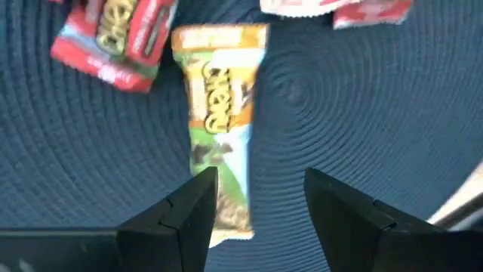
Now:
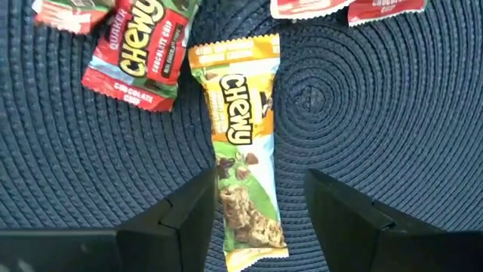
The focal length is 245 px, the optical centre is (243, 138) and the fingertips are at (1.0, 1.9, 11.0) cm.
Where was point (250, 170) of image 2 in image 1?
[224, 158]
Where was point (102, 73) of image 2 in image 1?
[74, 45]
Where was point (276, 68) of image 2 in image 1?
[260, 60]
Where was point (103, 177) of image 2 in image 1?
[69, 154]
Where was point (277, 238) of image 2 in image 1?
[243, 222]
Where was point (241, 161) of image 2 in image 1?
[216, 149]
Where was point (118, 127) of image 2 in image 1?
[90, 104]
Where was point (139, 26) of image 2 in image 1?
[119, 1]
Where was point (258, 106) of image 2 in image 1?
[238, 97]
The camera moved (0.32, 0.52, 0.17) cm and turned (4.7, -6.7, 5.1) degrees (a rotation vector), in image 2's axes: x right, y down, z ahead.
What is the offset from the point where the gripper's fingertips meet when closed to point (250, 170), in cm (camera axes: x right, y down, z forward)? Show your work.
In image 1: (224, 158)
Lens distortion: small
Without the rotation = (224, 158) rotated by (-4.7, 6.7, -5.1) degrees = (255, 179)
Parallax in y = 179 - 170 = 9 px, too small to triangulate
Depth ≈ 13.1 cm
Right of the camera = (x - centre x) * depth / focal length = (250 - 243) * 13.1 / 245 = 0.4 cm
Down from the camera = (y - centre y) * depth / focal length = (170 - 138) * 13.1 / 245 = 1.7 cm
Offset = (right, down, depth) - fingertips = (0.4, 1.7, 13.1) - (1.0, 1.9, 11.0) = (-0.6, -0.2, 2.1) cm
Between the fingers? no
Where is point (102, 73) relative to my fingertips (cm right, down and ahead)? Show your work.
In image 1: (74, 45)
Lens distortion: small
Without the rotation = (74, 45) rotated by (-4.7, 6.7, -5.1) degrees = (111, 85)
Parallax in y = 85 - 73 = 12 px
Pixels from centre = 85 - 138 = -53 px
Depth = (focal length * move down - pixels from centre * move ahead) / parallax = (245 * 0.52 - (-53) * 0.17) / 12 = (127.4 - (-9.01)) / 12 = 136.41 / 12 = 11.4 cm
Right of the camera = (x - centre x) * depth / focal length = (102 - 243) * 11.4 / 245 = -6.6 cm
Down from the camera = (y - centre y) * depth / focal length = (73 - 138) * 11.4 / 245 = -3.0 cm
Offset = (right, down, depth) - fingertips = (-6.6, -3.0, 11.4) - (1.0, 1.9, 11.0) = (-7.6, -4.9, 0.4) cm
Between the fingers? no
